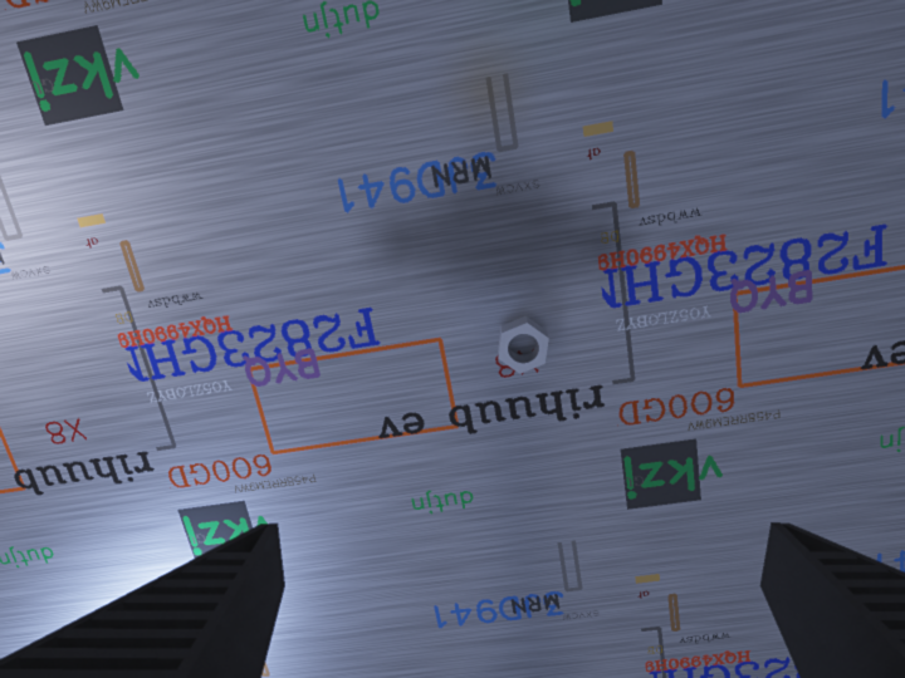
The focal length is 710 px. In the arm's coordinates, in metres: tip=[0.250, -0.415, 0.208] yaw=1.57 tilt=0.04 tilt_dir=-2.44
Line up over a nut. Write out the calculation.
Nut: pixel (528, 358)
Spot straight below the gripper: (505, 340)
Offset right in the picture ≈ 0.009 m
Offset up in the picture ≈ -0.007 m
Picture right, in the arm's axes = (cos(yaw), sin(yaw)) = (cos(1.57), sin(1.57)) = (0.001, 1.000)
Picture up, in the arm's axes = (-sin(yaw), cos(yaw)) = (-1.000, 0.001)
Move = offset right × picture right + offset up × picture up = 0.009 × (0.001, 1.000) + (-0.007) × (-1.000, 0.001) = (0.007, 0.009) m
Goal = tip + move = (0.250, -0.415) + (0.007, 0.009) = (0.257, -0.406) m
Distance to move = √(0.007² + 0.009²) = 0.011 m
Lined up already (within 0.02 m)? 0.011 < 0.02, so yes
